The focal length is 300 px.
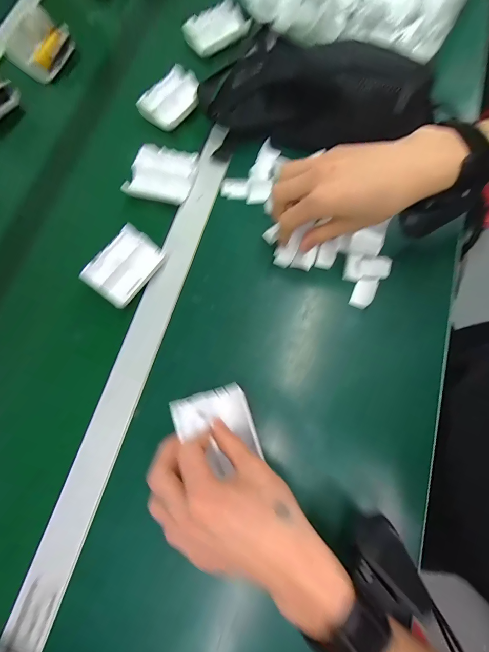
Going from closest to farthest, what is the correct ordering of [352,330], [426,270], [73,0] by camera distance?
[426,270] → [352,330] → [73,0]

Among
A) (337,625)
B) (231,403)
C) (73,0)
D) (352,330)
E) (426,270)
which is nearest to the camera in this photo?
(337,625)

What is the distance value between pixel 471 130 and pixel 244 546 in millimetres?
374

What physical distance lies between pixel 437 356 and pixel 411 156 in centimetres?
24.2

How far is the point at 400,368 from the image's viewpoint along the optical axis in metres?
0.396

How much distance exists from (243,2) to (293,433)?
2.046 ft

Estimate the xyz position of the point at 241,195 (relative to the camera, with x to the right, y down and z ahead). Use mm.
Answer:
(-4, -167, 385)

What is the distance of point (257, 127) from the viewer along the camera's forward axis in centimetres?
38.3

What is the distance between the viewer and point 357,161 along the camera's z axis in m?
0.262

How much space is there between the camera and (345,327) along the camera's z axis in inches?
16.55

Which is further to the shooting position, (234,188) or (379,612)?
(234,188)

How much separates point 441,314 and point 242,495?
31.8 cm

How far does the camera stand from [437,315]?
0.370 metres

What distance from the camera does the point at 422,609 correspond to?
0.213 m

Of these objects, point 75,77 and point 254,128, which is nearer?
point 254,128

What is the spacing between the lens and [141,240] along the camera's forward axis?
35.8 cm

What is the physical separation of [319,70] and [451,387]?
0.364m

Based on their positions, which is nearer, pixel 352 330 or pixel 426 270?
pixel 426 270

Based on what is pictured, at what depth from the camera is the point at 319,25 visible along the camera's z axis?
1.326 ft

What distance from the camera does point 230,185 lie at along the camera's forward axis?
385mm

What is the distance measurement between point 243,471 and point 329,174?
262mm

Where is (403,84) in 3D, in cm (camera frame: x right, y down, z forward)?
(17.5, -26.5, 33.4)

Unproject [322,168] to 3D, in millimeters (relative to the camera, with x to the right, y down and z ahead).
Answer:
(70, -143, 274)
